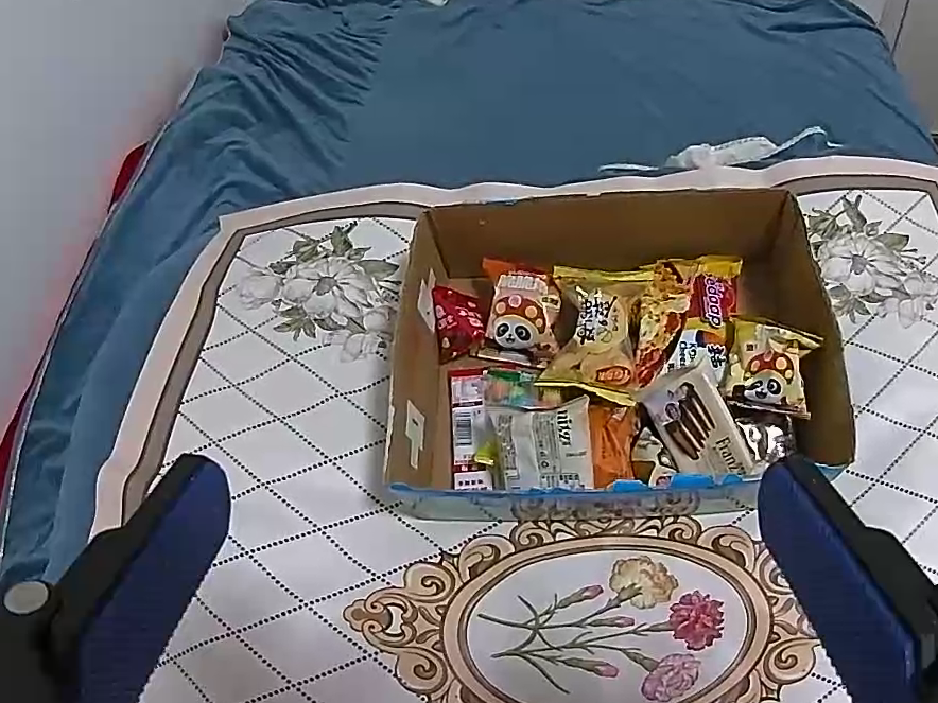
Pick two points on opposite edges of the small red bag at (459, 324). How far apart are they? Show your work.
Actual span ≈ 6.1 cm
Edges: (457, 290), (462, 357)
Span in the image = sqrt((462 - 457)^2 + (357 - 290)^2) = 67 px
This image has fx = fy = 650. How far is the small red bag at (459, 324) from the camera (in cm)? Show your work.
Distance = focal length * actual span / span in the image = 650 * 6.1 / 67 = 59.2 cm
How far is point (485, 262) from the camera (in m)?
0.618
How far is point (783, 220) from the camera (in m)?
0.537
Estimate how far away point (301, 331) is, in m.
0.609
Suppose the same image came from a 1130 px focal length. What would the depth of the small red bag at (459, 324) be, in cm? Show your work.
Distance = focal length * actual span / span in the image = 1130 * 6.1 / 67 = 102.9 cm
